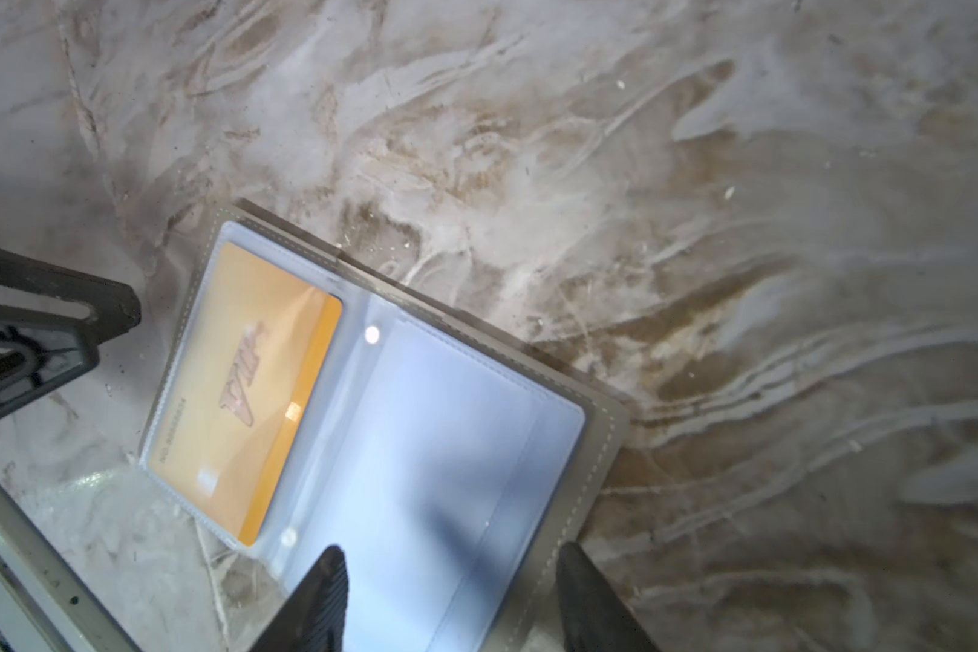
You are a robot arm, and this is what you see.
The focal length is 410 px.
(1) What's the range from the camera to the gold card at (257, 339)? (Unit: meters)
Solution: 0.139 meters.
